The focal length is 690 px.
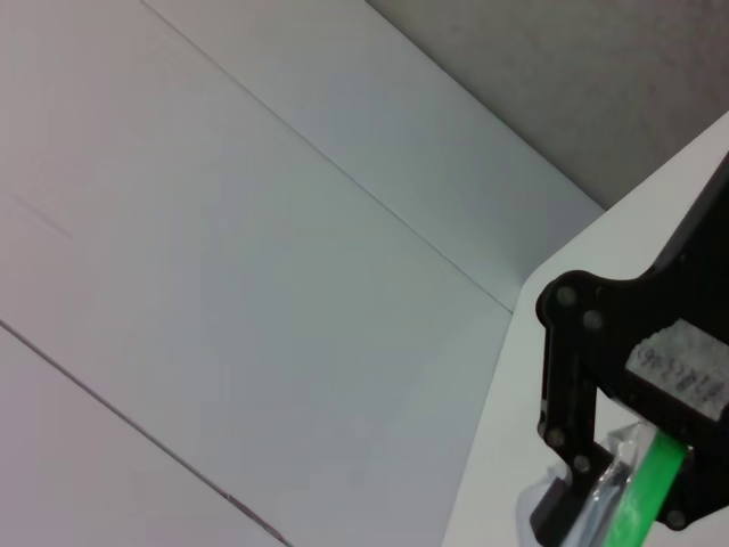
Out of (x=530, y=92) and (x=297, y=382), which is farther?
(x=530, y=92)

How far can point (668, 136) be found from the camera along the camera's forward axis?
88.1 cm

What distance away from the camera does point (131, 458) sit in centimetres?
44.9

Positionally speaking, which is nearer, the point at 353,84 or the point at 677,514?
the point at 677,514

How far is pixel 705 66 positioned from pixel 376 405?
1.906ft

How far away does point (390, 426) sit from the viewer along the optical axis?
57.3 cm

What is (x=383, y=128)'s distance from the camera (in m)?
0.80

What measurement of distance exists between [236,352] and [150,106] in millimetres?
246

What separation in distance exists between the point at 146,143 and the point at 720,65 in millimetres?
654

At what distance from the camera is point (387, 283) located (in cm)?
66.2

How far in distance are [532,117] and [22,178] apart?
641 millimetres

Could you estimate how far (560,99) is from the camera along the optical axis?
89.6 cm

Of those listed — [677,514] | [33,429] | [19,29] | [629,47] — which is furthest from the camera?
[629,47]

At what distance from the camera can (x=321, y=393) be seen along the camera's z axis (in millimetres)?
554

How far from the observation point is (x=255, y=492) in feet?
1.58

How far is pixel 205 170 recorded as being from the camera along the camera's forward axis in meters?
0.62

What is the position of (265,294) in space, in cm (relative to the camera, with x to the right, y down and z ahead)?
(-7.6, 1.5, 57.8)

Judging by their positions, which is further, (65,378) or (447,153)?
(447,153)

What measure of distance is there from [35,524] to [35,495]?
0.67 inches

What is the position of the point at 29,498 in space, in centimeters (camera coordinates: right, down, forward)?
(-19.0, 12.9, 40.6)

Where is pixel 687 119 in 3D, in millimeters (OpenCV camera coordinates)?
(406, -194, 861)

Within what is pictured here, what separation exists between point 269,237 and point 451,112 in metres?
0.38

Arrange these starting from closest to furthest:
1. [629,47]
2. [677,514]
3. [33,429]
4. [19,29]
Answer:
[677,514] < [33,429] < [19,29] < [629,47]
